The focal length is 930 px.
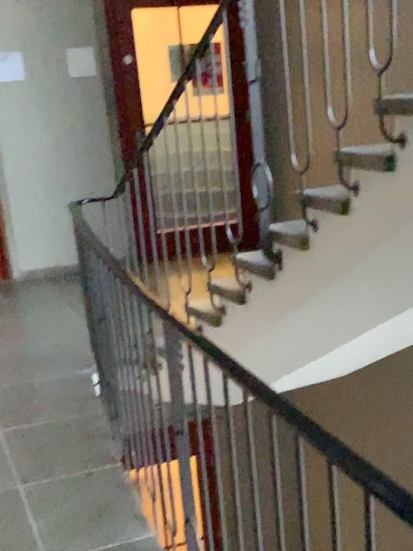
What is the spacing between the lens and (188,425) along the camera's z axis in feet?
8.20

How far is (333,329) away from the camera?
3655 mm

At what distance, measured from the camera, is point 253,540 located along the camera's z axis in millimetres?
2048

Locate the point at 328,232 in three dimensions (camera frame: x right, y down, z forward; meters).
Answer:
(0.41, -0.15, 3.15)

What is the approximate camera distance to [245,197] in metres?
3.62

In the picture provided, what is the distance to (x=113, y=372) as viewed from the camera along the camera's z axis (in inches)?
150

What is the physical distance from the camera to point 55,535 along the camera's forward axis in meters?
3.33

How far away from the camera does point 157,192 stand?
4349mm

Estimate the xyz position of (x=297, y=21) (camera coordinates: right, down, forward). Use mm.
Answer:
(291, -799, 3021)

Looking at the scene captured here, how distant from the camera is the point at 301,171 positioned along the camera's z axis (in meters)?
3.17

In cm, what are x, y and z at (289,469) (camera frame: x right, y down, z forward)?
(16, 38, 178)

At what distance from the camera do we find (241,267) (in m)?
3.80
